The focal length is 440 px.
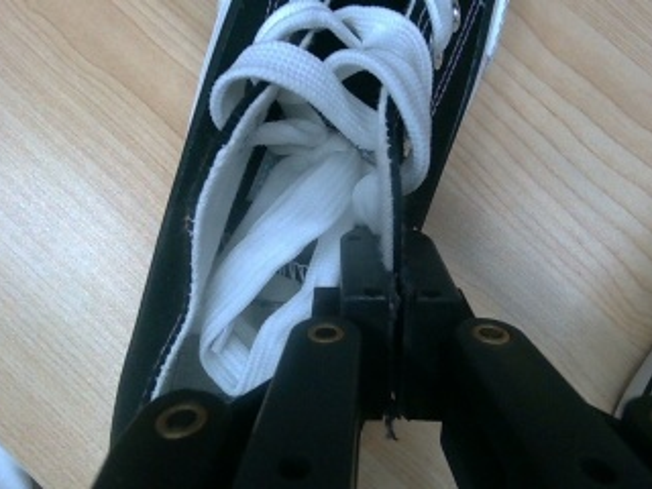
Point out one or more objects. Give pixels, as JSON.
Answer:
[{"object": "white laces", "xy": [314, 161]}]

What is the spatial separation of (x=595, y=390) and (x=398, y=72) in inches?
5.26

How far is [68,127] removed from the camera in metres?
0.161

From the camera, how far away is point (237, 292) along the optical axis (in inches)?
4.70

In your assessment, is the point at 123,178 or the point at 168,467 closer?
the point at 168,467

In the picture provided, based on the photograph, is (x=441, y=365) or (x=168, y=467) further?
(x=441, y=365)

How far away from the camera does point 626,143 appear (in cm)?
16.3

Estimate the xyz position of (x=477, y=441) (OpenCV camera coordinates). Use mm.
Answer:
(22, 28, 63)

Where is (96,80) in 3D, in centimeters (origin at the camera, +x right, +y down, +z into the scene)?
(-8.4, -6.0, 16.3)

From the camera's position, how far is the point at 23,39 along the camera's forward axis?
165 mm

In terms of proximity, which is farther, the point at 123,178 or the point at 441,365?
the point at 123,178

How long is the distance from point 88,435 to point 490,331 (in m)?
0.139

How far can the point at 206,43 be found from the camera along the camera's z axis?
0.165 m

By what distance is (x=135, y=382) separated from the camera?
0.125 m

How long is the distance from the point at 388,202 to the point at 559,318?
0.326 feet

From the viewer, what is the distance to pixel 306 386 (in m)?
0.061

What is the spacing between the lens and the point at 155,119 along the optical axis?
0.162 meters

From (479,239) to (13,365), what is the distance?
167 millimetres
